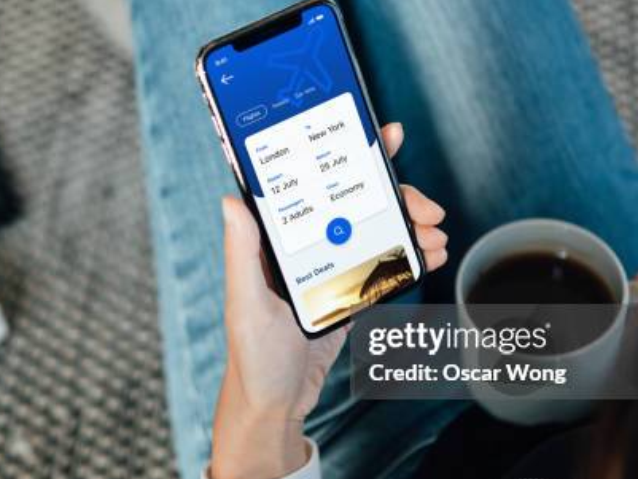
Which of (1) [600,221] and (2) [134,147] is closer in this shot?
(1) [600,221]

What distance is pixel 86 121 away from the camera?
1009 mm

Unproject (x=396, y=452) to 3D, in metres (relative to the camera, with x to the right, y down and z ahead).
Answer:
(0.05, 0.14, 0.63)

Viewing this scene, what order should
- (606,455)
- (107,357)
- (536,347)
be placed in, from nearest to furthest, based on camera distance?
(606,455)
(536,347)
(107,357)

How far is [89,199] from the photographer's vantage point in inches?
38.7

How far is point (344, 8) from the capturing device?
0.69m

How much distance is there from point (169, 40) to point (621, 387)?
41 cm

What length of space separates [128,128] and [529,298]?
596mm

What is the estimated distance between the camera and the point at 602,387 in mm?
479

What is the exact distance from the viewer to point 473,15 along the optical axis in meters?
0.65

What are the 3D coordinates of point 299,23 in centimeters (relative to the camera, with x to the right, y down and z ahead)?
(-1, -11, 47)

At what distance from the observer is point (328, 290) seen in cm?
50

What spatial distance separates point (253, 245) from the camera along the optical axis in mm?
488

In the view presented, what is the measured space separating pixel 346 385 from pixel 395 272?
0.14m

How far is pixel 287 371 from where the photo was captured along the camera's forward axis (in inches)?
21.2

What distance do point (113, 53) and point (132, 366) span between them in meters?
0.34

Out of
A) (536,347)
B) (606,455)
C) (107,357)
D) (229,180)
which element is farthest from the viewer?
(107,357)

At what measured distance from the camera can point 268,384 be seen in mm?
532

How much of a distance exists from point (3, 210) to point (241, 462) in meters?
0.52

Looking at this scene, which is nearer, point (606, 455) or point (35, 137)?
point (606, 455)

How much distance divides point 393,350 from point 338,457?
0.27ft

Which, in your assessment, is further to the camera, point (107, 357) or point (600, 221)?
point (107, 357)

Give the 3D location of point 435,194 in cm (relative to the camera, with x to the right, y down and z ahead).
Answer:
(8, -3, 65)
